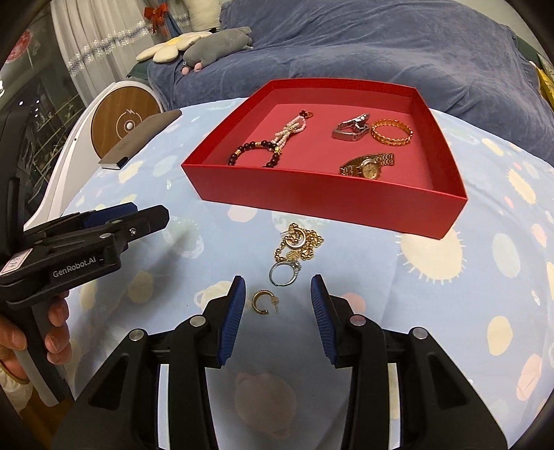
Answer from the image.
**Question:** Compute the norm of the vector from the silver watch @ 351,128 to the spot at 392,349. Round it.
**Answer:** 26 cm

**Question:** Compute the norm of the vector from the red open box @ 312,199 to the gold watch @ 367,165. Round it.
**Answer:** 7 cm

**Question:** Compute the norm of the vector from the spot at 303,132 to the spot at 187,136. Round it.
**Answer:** 21 cm

